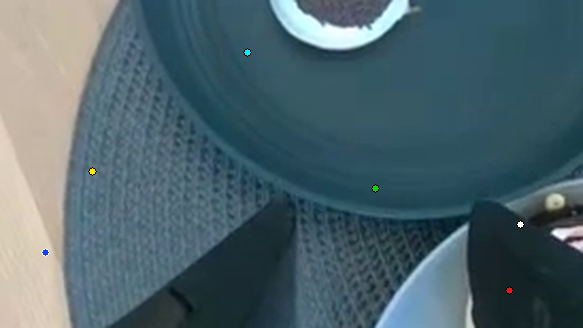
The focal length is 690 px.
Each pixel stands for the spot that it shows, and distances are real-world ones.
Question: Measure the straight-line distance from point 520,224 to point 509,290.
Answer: approximately 0.5 inches

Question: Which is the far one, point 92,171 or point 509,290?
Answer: point 92,171

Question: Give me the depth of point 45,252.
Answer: approximately 9.9 inches

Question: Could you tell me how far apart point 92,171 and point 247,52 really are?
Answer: approximately 2.9 inches

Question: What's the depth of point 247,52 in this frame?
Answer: approximately 10.2 inches

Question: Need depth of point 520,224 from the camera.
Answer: approximately 3.8 inches

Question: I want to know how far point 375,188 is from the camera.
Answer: approximately 9.4 inches

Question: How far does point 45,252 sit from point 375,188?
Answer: approximately 4.7 inches

